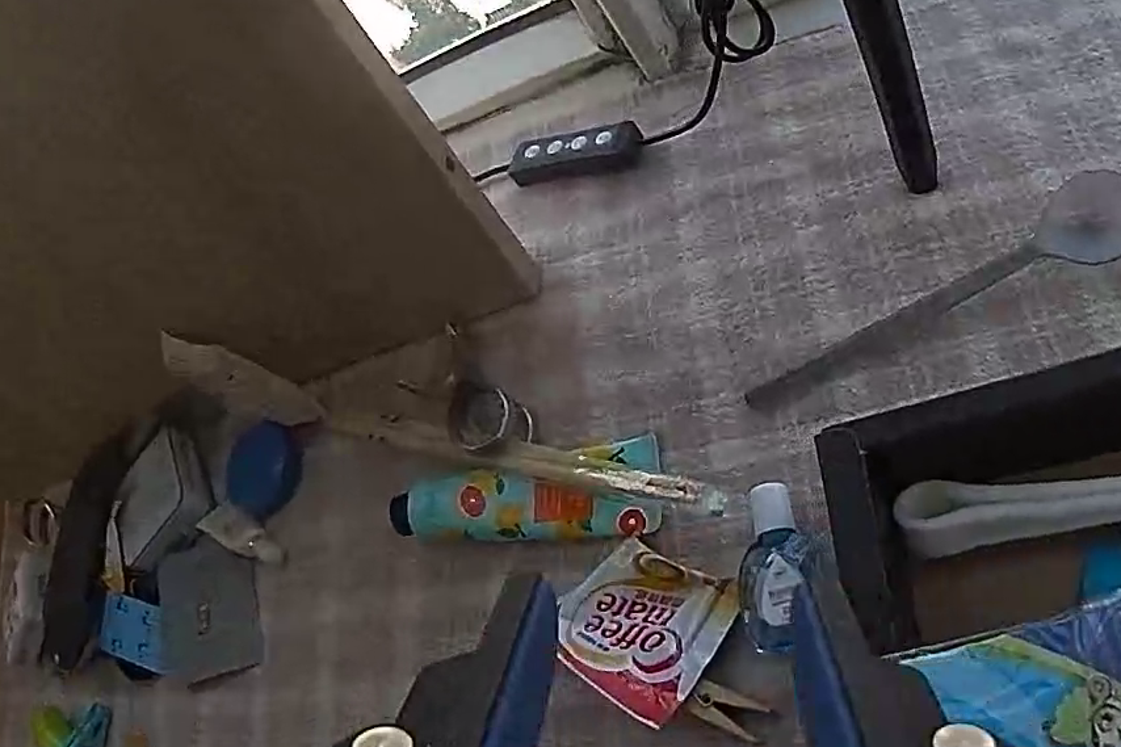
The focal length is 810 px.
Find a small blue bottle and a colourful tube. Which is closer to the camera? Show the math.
Small blue bottle: at (781, 554), depth ≈ 24.7 cm
Colourful tube: at (482, 502), depth ≈ 29.7 cm
Comparison: 24.7 < 29.7
Closer: small blue bottle
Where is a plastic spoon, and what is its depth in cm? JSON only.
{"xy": [1095, 217], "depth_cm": 25.4}
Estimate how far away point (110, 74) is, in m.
0.235
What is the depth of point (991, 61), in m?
0.306
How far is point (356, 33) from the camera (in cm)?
25.0
